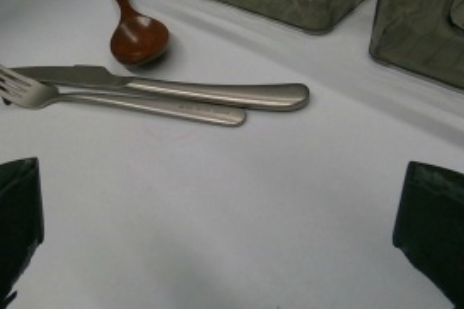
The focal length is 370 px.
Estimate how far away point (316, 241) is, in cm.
14.9
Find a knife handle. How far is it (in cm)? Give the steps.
Pixel: (279, 97)
Endpoints: (146, 92), (308, 97)
Apparent span = sqrt((308 - 146)^2 + (97 - 92)^2) = 162 px
True span: about 9.4 cm
Depth = focal length * true span / apparent span = 370 * 9.4 / 162 = 21.5 cm
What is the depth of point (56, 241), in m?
0.178
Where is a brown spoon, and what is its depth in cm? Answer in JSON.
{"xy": [141, 36], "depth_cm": 24.2}
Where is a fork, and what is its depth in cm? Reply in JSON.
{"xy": [22, 90], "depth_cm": 26.3}
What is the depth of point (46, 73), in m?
0.269
